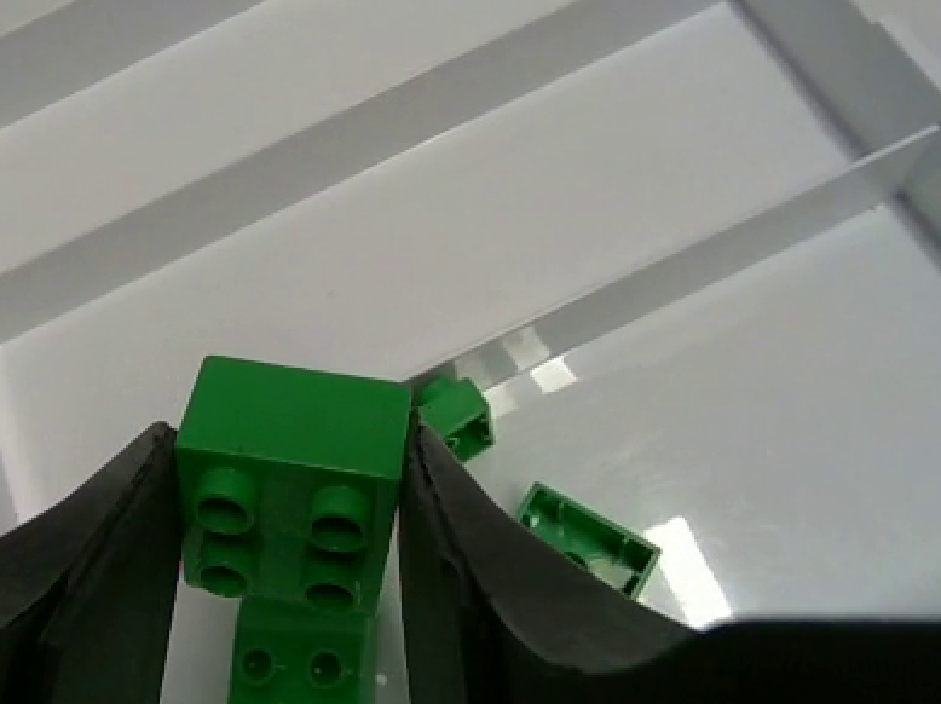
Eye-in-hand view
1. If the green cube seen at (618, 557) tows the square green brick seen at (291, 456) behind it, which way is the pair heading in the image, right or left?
Right.
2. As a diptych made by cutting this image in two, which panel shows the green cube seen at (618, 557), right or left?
Right.
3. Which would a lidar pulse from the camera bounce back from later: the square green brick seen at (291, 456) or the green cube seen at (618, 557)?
The green cube.
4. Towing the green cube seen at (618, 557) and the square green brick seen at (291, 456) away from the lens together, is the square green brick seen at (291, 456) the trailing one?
Yes.
